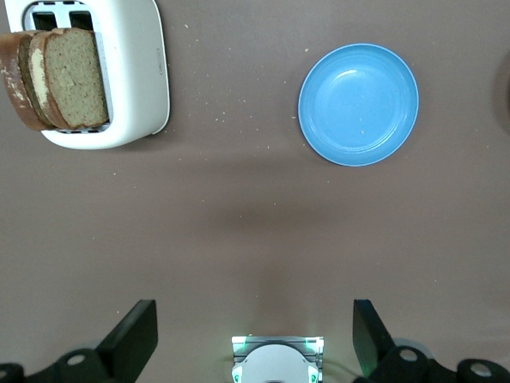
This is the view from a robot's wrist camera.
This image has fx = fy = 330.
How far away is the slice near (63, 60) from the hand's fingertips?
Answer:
~344 millimeters
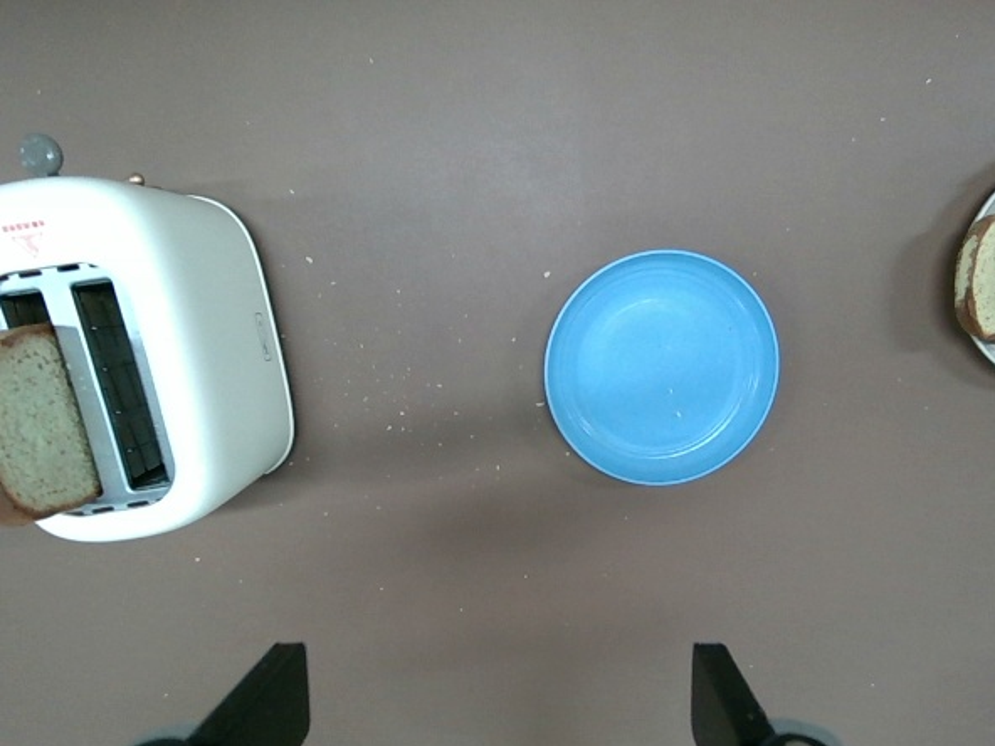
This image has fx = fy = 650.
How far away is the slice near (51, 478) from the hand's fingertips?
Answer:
~337 millimeters
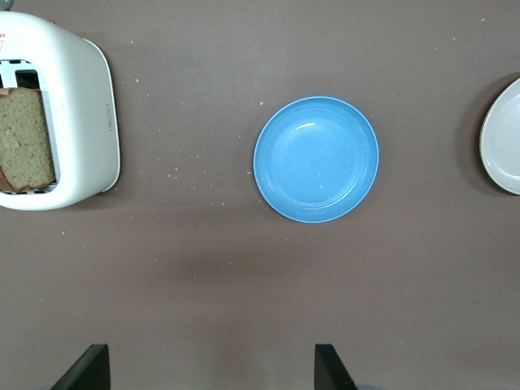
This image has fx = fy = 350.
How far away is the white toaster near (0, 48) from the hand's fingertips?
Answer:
~410 millimeters
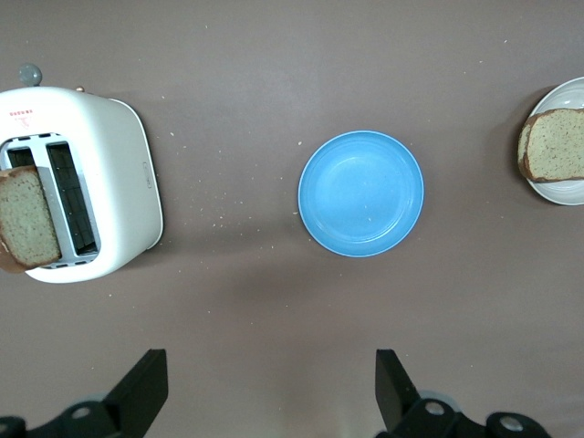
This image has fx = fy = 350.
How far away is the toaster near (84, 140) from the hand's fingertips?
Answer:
~345 millimeters
